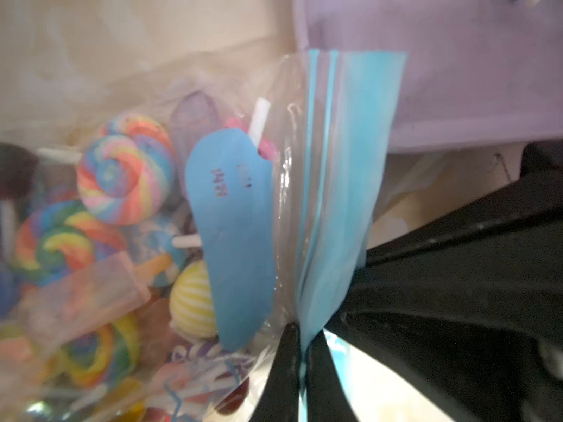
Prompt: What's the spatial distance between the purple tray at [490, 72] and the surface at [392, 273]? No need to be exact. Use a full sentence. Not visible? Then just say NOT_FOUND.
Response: The purple tray at [490, 72] and the surface at [392, 273] are 78 millimetres apart.

